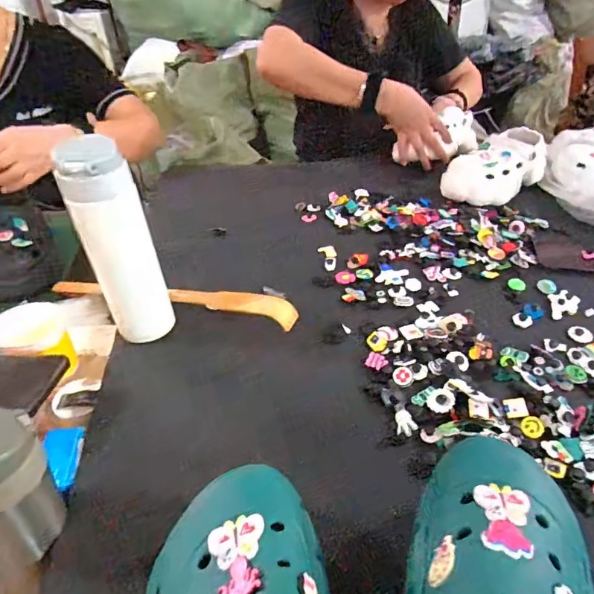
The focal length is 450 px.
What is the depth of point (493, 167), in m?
0.842
